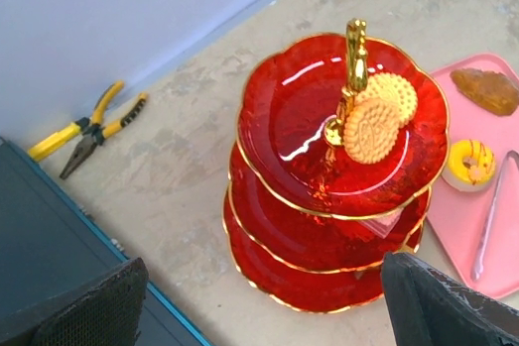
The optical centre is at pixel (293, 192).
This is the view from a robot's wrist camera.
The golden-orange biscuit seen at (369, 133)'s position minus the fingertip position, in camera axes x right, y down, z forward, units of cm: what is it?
(6.2, -6.7, 15.7)
